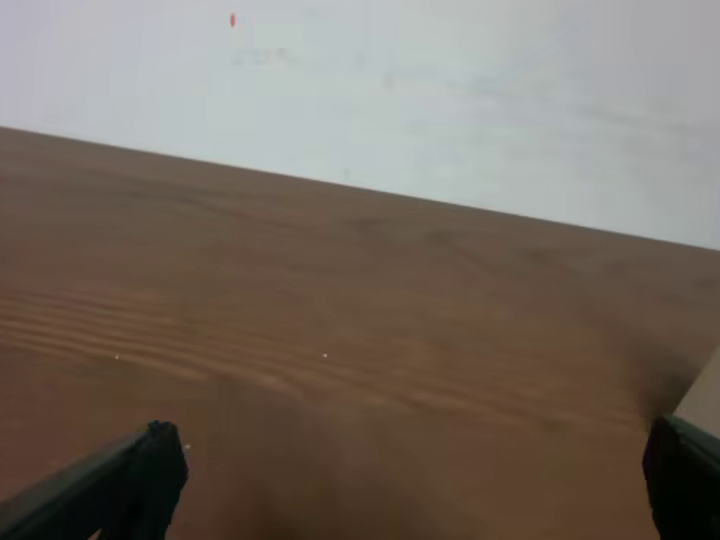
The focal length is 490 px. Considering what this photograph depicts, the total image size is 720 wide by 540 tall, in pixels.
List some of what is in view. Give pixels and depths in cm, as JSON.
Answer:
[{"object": "pale wall", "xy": [443, 90], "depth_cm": 53.5}]

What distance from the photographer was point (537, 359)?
37.7cm

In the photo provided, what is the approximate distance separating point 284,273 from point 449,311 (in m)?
0.148

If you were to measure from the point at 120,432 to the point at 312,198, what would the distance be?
0.344 metres

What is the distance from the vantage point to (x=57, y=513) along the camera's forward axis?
66 mm

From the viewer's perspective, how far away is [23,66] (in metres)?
0.580

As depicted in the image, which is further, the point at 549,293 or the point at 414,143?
the point at 414,143

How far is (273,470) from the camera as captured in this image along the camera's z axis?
273 mm

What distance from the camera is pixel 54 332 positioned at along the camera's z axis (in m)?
0.345

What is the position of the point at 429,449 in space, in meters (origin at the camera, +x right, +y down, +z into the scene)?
(0.043, 0.110, 0.295)

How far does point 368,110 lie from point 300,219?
151mm

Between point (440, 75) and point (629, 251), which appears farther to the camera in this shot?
point (629, 251)

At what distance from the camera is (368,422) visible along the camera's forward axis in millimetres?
307

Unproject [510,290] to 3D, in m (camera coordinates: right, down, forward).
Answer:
(0.145, 0.019, 0.457)

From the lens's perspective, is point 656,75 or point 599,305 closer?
point 599,305

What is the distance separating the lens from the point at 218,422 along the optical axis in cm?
29.6

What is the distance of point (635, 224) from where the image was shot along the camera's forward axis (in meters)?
0.594

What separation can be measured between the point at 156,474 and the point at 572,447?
0.289m
